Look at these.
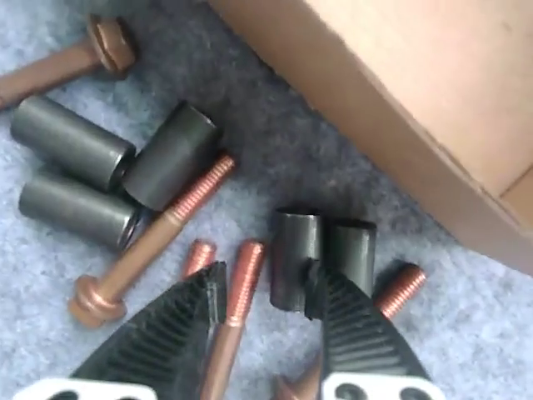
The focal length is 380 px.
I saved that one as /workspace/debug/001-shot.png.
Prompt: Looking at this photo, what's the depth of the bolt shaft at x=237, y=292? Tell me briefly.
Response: Somewhere near 13.2 centimetres.

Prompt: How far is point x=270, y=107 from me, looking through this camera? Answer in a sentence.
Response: It's roughly 13.5 centimetres from the lens.

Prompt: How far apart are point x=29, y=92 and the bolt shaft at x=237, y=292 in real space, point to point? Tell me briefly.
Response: 9.6 centimetres

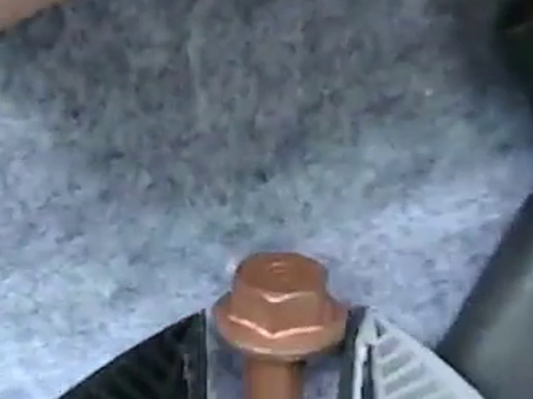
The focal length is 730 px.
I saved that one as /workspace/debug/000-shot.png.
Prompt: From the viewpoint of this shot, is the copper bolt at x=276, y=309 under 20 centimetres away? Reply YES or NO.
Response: YES

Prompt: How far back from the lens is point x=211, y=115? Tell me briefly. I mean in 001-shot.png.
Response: About 13.5 centimetres from the camera.

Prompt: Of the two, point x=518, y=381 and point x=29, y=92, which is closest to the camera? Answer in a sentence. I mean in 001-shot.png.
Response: Point x=29, y=92 sits closer.

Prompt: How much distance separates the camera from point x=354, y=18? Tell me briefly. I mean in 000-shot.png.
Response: Somewhere near 10.9 centimetres.

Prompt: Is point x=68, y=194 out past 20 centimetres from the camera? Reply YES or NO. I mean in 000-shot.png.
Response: NO

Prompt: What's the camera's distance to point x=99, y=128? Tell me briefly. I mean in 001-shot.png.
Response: 12.6 centimetres or so.

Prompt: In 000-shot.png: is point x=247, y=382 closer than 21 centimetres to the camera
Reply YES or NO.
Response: YES

